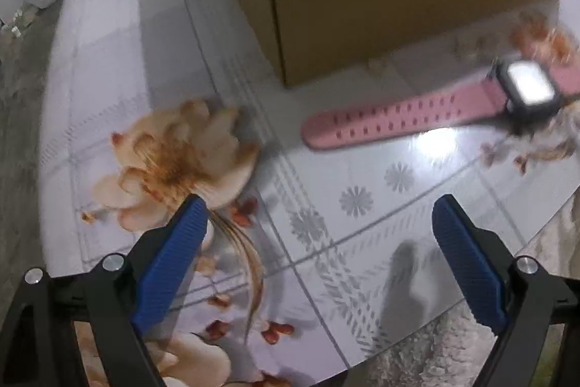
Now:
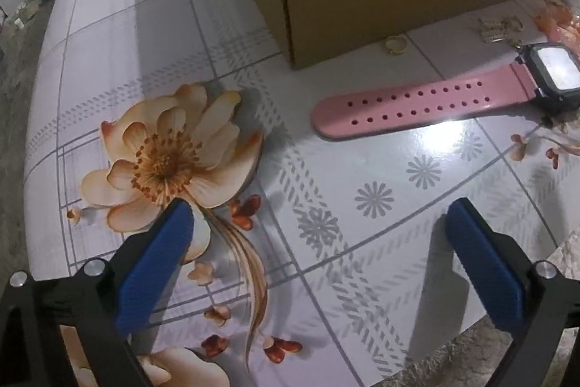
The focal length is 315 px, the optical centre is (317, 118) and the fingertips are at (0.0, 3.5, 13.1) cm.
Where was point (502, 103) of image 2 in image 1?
[473, 116]
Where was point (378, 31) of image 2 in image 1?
[361, 54]
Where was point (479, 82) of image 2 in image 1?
[451, 98]
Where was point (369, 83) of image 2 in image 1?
[352, 101]
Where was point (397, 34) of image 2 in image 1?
[379, 56]
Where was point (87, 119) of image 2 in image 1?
[98, 130]
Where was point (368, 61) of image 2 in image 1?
[352, 80]
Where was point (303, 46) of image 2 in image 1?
[294, 68]
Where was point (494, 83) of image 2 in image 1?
[465, 99]
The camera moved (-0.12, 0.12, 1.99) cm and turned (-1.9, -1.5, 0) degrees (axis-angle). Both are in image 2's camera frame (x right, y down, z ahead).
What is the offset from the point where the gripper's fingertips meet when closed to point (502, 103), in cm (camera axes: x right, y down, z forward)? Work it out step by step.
In image 1: (473, 116)
Lens distortion: too large to triangulate
Estimated depth ≈ 13.3 cm
Right of the camera ≈ 8.9 cm
Down from the camera ≈ -0.7 cm
Offset = (right, down, depth) - fingertips = (8.9, -0.7, 13.3) - (0.0, 3.5, 13.1) = (8.9, -4.2, 0.2) cm
Between the fingers? no
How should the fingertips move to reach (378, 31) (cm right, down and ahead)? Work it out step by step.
In image 1: (361, 54)
Lens distortion: too large to triangulate
Estimated depth ≈ 15.1 cm
Right of the camera ≈ 3.0 cm
Down from the camera ≈ -4.3 cm
Offset = (right, down, depth) - fingertips = (3.0, -4.3, 15.1) - (0.0, 3.5, 13.1) = (3.0, -7.8, 2.0) cm
Between the fingers? no
